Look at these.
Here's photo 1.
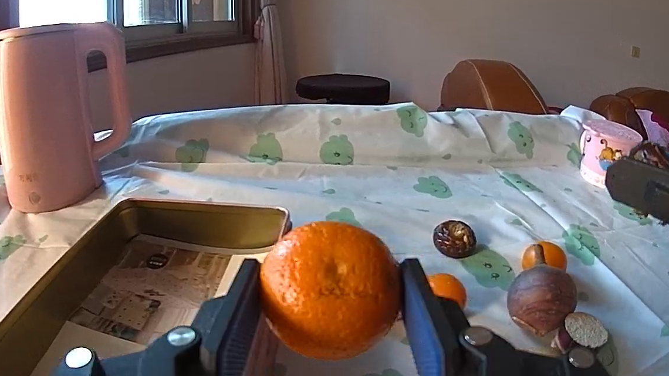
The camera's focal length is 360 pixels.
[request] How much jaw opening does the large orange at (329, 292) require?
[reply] I'd say 4.2 cm.
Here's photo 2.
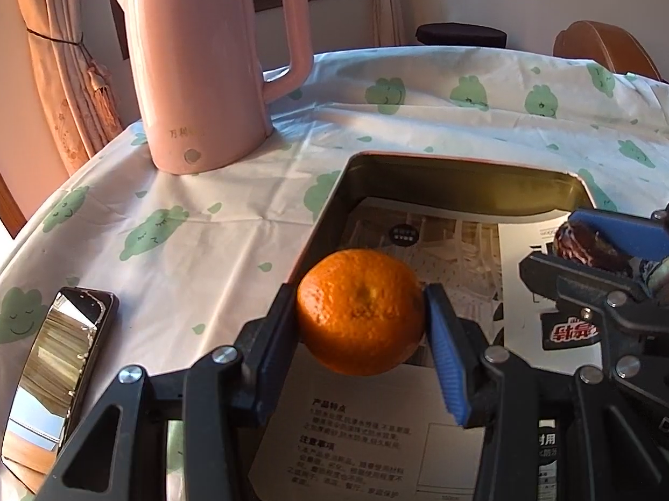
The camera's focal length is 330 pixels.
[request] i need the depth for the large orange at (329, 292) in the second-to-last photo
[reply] Around 9.7 cm.
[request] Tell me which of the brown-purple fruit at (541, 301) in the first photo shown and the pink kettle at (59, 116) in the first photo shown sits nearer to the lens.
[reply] Looks like the brown-purple fruit.
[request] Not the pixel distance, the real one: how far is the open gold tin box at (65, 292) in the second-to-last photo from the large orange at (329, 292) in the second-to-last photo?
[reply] Somewhere around 21.0 cm.
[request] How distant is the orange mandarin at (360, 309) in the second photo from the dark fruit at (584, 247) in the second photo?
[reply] Approximately 8.7 cm.
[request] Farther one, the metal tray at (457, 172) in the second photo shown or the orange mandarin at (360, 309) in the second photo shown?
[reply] The metal tray is the more distant one.
